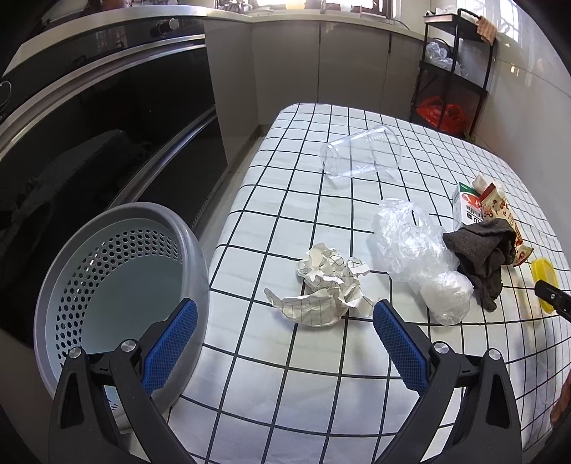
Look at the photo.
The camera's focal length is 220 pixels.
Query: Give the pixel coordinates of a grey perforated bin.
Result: x=118, y=289
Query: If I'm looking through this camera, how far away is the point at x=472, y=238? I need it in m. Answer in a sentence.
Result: It's about 0.146 metres away.
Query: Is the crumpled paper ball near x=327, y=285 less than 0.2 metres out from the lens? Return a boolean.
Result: True
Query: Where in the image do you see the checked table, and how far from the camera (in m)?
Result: x=286, y=375, 0.135 metres
